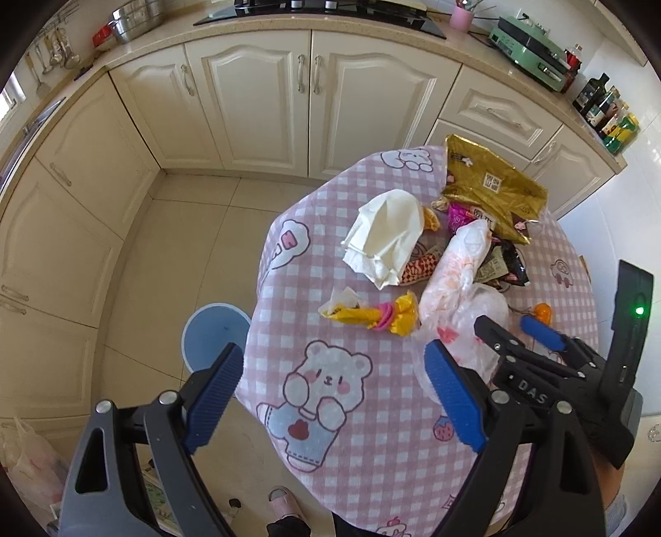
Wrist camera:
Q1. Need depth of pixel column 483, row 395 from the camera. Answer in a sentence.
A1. In this image, the depth of pixel column 483, row 395 is roughly 7.4 centimetres.

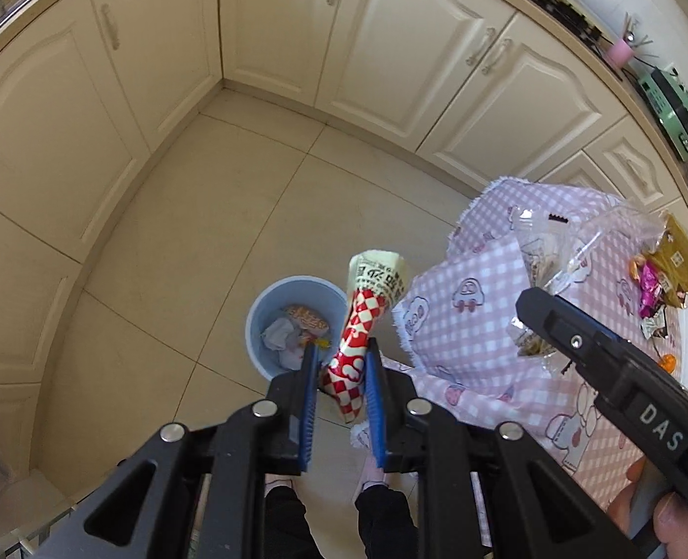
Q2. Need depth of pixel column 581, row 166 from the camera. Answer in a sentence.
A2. In this image, the depth of pixel column 581, row 166 is roughly 68.9 centimetres.

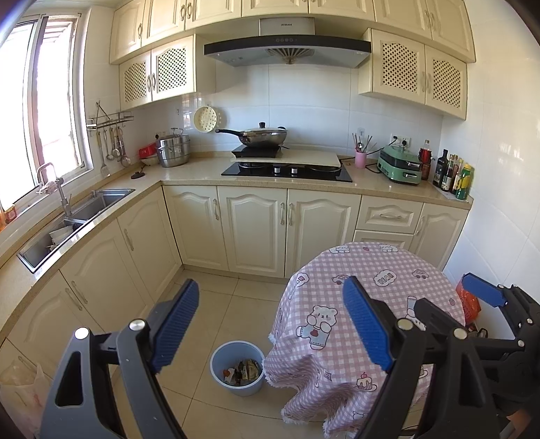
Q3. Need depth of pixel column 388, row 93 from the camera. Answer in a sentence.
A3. In this image, the depth of pixel column 388, row 93 is roughly 97.5 centimetres.

